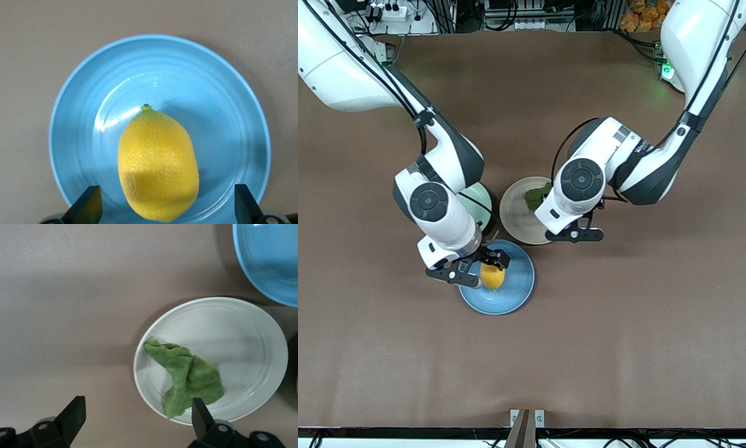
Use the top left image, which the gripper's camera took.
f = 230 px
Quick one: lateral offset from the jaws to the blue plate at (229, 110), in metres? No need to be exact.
Roughly 0.05 m right for the blue plate at (229, 110).
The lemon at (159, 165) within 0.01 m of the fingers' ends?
No.
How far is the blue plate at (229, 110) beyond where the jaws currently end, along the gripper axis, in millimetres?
31 mm along the approach axis.
